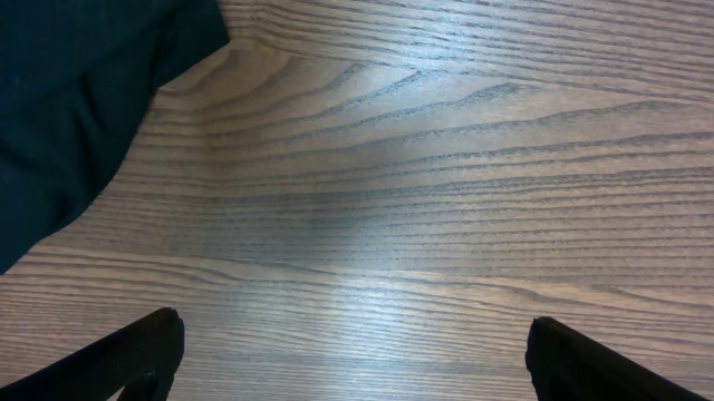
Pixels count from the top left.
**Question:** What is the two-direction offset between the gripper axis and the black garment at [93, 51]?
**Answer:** left by 0.116 metres / up by 0.062 metres

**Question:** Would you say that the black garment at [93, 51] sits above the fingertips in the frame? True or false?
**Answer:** true

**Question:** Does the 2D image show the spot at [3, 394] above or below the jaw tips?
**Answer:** below

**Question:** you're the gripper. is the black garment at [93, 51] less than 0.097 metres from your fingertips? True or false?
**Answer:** false

